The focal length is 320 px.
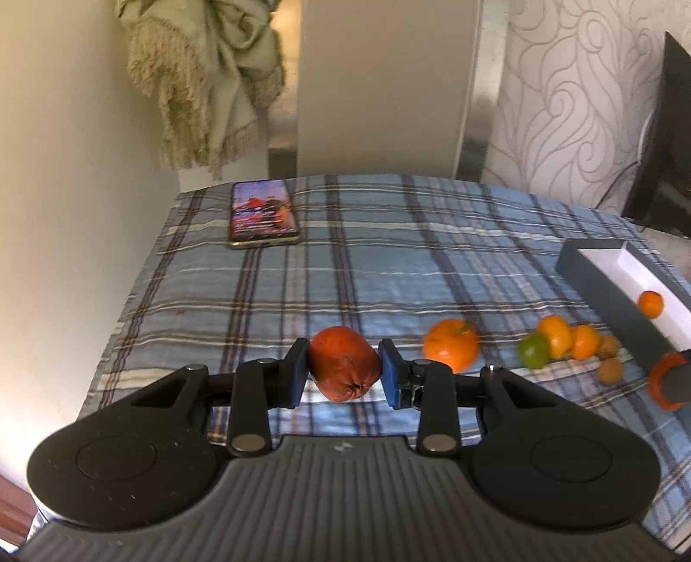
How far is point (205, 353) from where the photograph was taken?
21.1cm

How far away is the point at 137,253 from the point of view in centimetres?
40.3

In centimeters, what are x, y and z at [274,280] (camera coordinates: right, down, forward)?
(-6.2, 0.8, 28.3)

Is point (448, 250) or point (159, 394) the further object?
point (448, 250)

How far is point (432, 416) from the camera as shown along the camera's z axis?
0.072m

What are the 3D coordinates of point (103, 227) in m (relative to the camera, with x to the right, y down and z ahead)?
(-0.304, -0.055, 0.320)

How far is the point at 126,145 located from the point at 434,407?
17.99 inches

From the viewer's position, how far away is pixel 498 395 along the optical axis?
7.6 centimetres

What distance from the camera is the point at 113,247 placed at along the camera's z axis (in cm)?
34.5

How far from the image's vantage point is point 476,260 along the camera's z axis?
0.334 m

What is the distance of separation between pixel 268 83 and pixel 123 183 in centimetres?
25.4

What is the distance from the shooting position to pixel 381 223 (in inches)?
15.03

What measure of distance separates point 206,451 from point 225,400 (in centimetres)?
3.5

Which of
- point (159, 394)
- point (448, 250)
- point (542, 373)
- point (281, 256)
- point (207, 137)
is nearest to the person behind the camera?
point (159, 394)

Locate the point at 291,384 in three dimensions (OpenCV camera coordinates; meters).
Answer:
(-0.018, 0.038, 0.103)

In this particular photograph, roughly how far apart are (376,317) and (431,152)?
393 millimetres

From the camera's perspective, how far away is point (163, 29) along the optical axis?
9.03 inches

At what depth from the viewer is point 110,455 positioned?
1.78 inches

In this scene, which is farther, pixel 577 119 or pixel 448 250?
pixel 577 119

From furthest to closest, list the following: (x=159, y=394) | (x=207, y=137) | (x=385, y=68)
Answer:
(x=385, y=68) > (x=207, y=137) > (x=159, y=394)

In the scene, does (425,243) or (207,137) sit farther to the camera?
(207,137)

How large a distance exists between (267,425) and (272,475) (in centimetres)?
1.9
